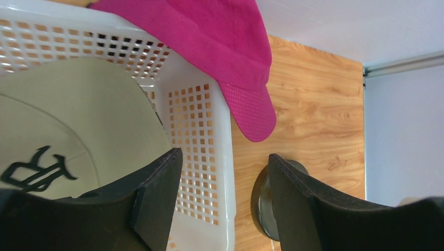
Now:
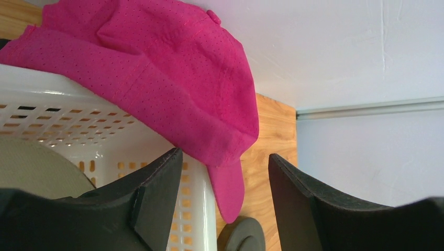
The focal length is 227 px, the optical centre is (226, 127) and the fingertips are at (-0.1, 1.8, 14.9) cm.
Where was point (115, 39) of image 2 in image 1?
out of view
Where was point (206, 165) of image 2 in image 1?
[216, 80]
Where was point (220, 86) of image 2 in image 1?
[234, 24]
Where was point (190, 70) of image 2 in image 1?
[209, 14]
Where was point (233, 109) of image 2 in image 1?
[246, 42]
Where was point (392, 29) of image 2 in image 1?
out of view
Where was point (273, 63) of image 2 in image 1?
[307, 6]
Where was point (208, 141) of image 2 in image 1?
[214, 60]
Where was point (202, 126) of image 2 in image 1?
[208, 48]
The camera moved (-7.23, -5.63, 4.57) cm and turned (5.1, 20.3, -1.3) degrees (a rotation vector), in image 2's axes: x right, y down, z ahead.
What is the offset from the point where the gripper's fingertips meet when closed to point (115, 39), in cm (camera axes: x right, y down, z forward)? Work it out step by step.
Same point in image 1: out of view, so can't triangulate
Depth by eye: about 13.3 cm
Right of the camera = (x - centre x) * depth / focal length = (115 - 226) * 13.3 / 227 = -6.5 cm
Down from the camera = (y - centre y) * depth / focal length = (39 - 127) * 13.3 / 227 = -5.2 cm
Offset = (right, down, depth) - fingertips = (-6.5, -5.2, 13.3) - (-0.1, 1.8, 14.9) = (-6.4, -7.0, -1.6) cm
Between the fingers? no
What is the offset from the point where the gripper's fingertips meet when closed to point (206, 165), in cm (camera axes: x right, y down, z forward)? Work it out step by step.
Same point in image 1: (216, 80)
Lens distortion: small
With the camera's turn undone = (216, 80) rotated by (-5.1, -20.3, 1.3) degrees = (132, 97)
Shift in x = 132 - 206 = -74 px
Pixels from centre = 132 - 226 = -94 px
Depth = (focal length * move right - pixels from centre * move ahead) / shift = (227 * (-7.23) - (-94) * 4.57) / (-74) = (-1641.21 - (-429.58)) / (-74) = -1211.63 / (-74) = 16.4 cm
Right of the camera = (x - centre x) * depth / focal length = (206 - 226) * 16.4 / 227 = -1.4 cm
Down from the camera = (y - centre y) * depth / focal length = (165 - 127) * 16.4 / 227 = 2.7 cm
Offset = (right, down, depth) - fingertips = (-1.4, 2.7, 16.4) - (-0.1, 1.8, 14.9) = (-1.3, 0.9, 1.5) cm
Between the fingers? maybe
